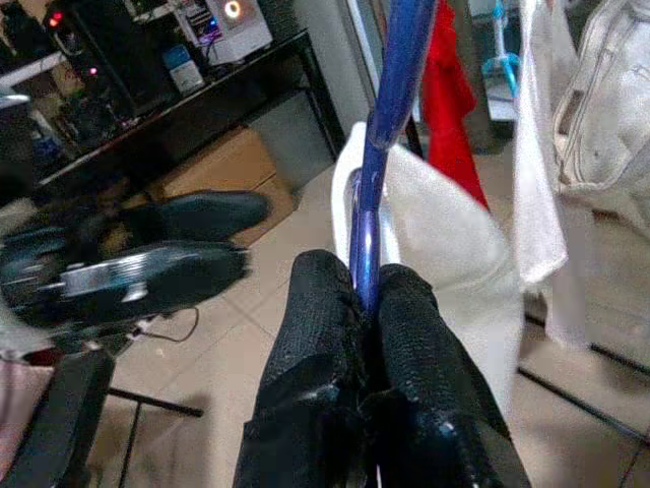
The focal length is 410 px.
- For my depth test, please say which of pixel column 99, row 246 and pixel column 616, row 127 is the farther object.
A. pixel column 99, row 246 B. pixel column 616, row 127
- B. pixel column 616, row 127
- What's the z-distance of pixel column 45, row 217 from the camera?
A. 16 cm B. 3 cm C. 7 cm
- A. 16 cm
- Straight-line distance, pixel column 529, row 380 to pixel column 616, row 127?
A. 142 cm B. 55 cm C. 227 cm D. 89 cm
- B. 55 cm
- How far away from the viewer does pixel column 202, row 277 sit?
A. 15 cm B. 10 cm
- A. 15 cm
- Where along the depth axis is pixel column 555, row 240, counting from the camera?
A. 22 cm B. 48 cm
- B. 48 cm
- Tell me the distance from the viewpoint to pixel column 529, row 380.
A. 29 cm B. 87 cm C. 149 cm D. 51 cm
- B. 87 cm
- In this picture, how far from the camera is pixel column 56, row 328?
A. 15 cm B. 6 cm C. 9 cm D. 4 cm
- A. 15 cm
